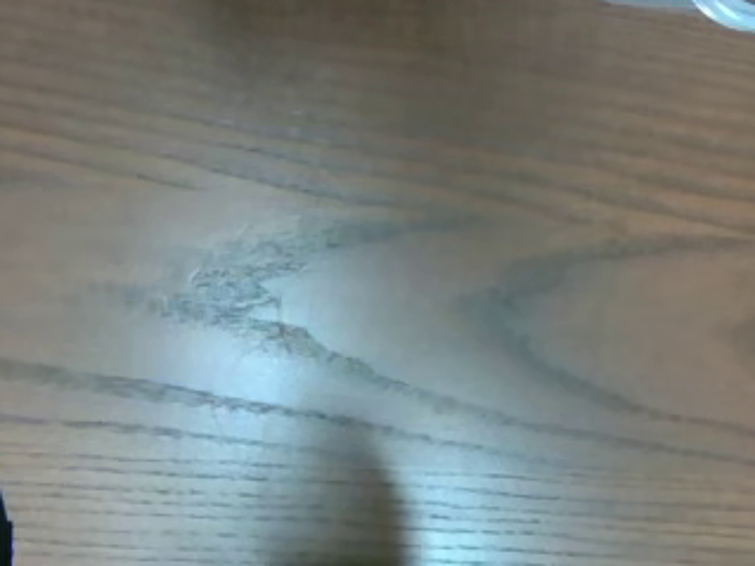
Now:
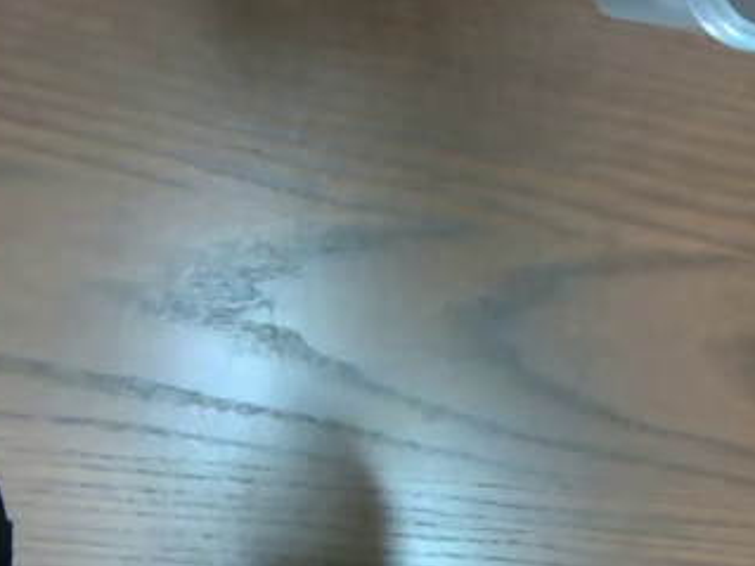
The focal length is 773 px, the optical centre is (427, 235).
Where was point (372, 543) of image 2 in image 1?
[387, 537]
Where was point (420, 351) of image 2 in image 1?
[428, 344]
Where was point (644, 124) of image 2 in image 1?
[647, 108]
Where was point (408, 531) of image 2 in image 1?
[422, 525]
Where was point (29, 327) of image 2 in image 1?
[38, 333]
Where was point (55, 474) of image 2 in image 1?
[70, 478]
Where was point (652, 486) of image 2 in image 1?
[666, 472]
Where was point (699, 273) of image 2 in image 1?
[707, 257]
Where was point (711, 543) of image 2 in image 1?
[728, 528]
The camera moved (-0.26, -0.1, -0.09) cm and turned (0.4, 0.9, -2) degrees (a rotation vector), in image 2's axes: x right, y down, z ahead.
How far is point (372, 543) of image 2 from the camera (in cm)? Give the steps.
Match in image 1: (387, 537)
Lens distortion: small
Corrected for the turn = (387, 537) rotated by (-0.4, -0.9, 2) degrees = (364, 542)
Parallax in x = 364 - 372 = -8 px, too small to triangulate
Depth by eye ≈ 29.2 cm
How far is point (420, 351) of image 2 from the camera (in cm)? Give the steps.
Match in image 1: (428, 344)
Lens distortion: small
Corrected for the turn = (428, 344) rotated by (-0.4, -0.9, 2) degrees = (412, 349)
Parallax in x = 412 - 420 = -8 px, too small to triangulate
Depth by eye ≈ 27.8 cm
